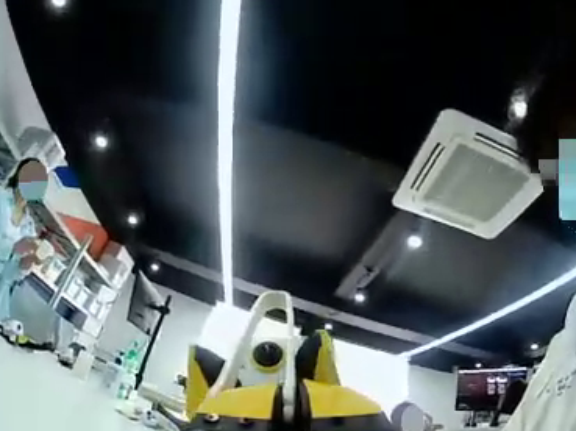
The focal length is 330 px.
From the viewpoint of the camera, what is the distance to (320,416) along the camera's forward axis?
78mm

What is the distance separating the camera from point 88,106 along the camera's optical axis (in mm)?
2807

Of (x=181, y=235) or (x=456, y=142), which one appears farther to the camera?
(x=181, y=235)

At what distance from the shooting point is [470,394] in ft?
6.71

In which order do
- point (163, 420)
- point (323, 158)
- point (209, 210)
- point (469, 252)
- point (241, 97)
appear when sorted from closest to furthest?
point (163, 420), point (241, 97), point (323, 158), point (469, 252), point (209, 210)

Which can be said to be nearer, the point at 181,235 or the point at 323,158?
the point at 323,158

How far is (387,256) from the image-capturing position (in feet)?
11.19

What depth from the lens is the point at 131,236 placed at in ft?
15.93

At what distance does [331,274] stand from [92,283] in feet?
11.52

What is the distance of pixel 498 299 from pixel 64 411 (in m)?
4.26

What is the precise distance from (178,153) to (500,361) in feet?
20.35

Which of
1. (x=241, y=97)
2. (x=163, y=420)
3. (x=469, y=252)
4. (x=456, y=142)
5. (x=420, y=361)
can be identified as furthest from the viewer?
(x=420, y=361)

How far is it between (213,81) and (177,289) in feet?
15.01

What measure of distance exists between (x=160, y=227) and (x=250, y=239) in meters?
1.39

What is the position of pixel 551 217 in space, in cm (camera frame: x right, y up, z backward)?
(234.9, 2.5, -224.0)

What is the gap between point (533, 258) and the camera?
268.2 centimetres

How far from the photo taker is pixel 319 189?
2933 millimetres

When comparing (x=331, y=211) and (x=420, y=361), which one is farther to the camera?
(x=420, y=361)

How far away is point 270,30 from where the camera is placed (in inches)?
73.19

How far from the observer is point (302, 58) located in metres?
1.98

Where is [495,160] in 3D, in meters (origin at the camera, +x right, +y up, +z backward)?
(1.363, 0.386, -1.840)

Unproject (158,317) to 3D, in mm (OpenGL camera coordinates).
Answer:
(-961, -745, -2218)

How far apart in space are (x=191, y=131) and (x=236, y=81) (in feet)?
2.45
